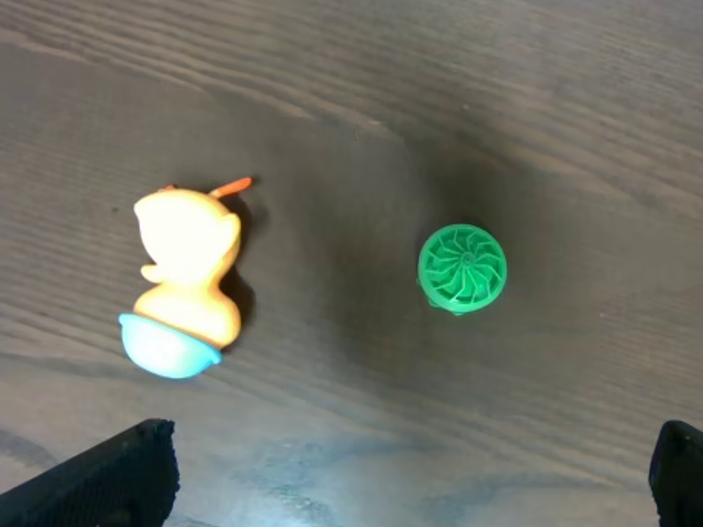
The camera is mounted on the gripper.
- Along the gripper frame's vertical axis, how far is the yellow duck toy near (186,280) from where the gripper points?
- The gripper should go 0.048 metres down.
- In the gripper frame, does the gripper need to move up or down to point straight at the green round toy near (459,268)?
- Move down.
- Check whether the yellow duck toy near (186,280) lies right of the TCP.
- Nope
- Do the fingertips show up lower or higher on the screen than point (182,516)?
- In the shot, the fingertips appear higher than point (182,516).
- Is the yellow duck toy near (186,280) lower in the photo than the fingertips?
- Nope.
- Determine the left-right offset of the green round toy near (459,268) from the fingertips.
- 0.030 metres right, roughly.
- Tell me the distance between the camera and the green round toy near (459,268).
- It's 0.285 metres away.
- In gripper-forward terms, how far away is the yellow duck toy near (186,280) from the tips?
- 0.163 metres from the fingertips.
